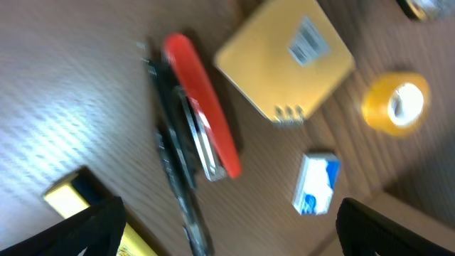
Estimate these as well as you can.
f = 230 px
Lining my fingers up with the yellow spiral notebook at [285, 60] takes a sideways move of 4 centimetres right.
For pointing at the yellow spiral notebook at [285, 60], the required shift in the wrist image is up.
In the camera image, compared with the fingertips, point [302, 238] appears lower.
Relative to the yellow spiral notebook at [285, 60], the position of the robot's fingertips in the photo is lower.
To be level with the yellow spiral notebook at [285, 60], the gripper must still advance 10 centimetres.
